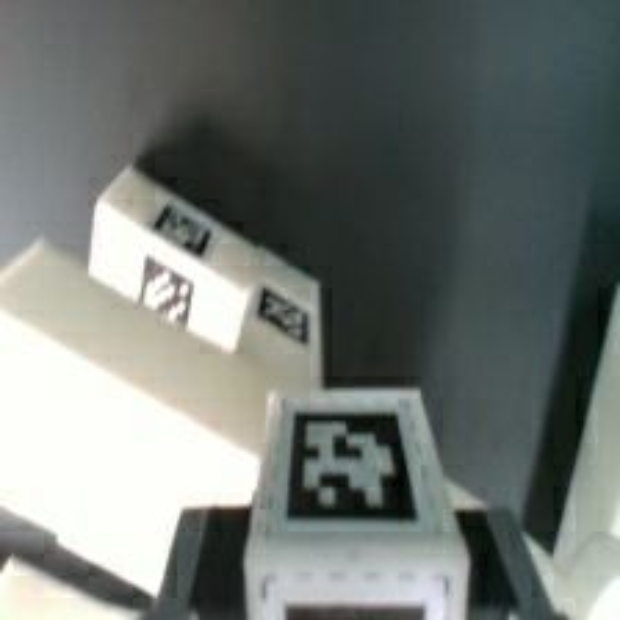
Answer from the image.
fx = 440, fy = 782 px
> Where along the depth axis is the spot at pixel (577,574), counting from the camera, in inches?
Roughly 5.5 in.
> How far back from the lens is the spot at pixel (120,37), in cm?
The spot at pixel (120,37) sits about 18.7 cm away.
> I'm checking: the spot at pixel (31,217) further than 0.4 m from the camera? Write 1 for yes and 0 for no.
0
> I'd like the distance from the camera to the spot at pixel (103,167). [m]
Depth: 0.198 m.
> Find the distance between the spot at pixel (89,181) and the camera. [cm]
The camera is 19.9 cm from the spot at pixel (89,181).
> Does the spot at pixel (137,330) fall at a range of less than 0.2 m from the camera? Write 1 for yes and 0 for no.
1
